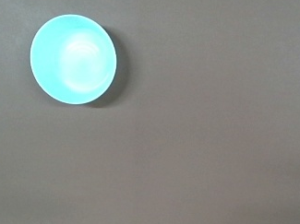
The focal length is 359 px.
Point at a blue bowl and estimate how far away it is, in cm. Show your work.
Position in the image: (74, 58)
Edge pixels: (73, 15), (73, 104)
Size in the image = 104 - 15 = 89 px
True size ~ 12.1 cm
Depth = focal length * true size / size in the image = 359 * 12.1 / 89 = 48.8 cm
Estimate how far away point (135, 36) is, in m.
0.52
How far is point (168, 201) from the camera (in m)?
0.57
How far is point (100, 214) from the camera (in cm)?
57.6
